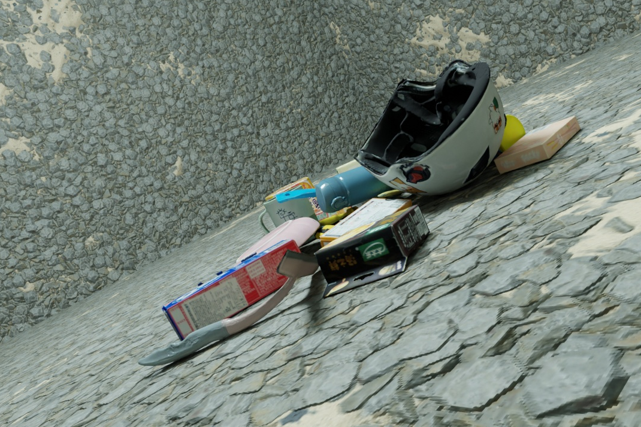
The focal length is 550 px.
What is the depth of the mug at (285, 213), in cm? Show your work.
Edge pixels: (259, 217), (311, 204)
Physical size across the line of sight ≈ 10.8 cm
Size in the image = √((311 − 259)² + (217 − 204)²) = 54 px
Distance from the camera = focal length × physical size / size in the image = 550 × 10.8 / 54 = 110.0 cm
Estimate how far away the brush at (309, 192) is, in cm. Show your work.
Edge pixels: (275, 195), (400, 192)
Physical size across the line of sight ≈ 23.8 cm
Size in the image = √((400 − 275)² + (195 − 192)²) = 125 px
Distance from the camera = focal length × physical size / size in the image = 550 × 23.8 / 125 = 104.7 cm
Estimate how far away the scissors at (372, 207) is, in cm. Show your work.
Edge pixels: (346, 217), (405, 200)
Physical size across the line of sight ≈ 11.2 cm
Size in the image = √((405 − 346)² + (217 − 200)²) = 61 px
Distance from the camera = focal length × physical size / size in the image = 550 × 11.2 / 61 = 101.0 cm
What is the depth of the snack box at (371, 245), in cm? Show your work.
Edge pixels: (323, 276), (429, 228)
Physical size across the line of sight ≈ 14.2 cm
Size in the image = √((429 − 323)² + (276 − 228)²) = 116 px
Distance from the camera = focal length × physical size / size in the image = 550 × 14.2 / 116 = 67.3 cm
